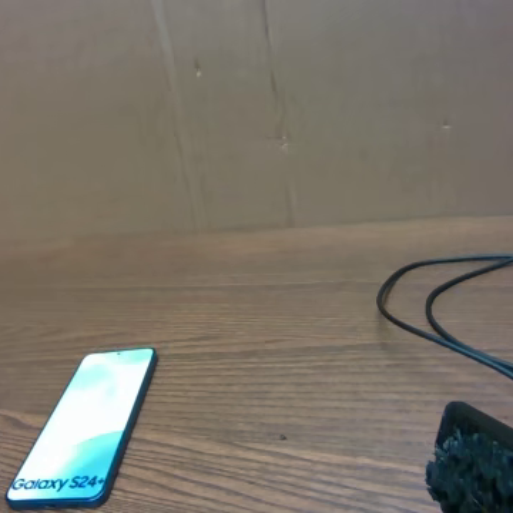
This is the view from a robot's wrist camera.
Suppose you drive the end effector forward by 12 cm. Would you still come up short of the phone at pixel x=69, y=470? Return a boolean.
true

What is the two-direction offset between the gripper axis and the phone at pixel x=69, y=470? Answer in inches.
4.1 in left, 8.0 in down

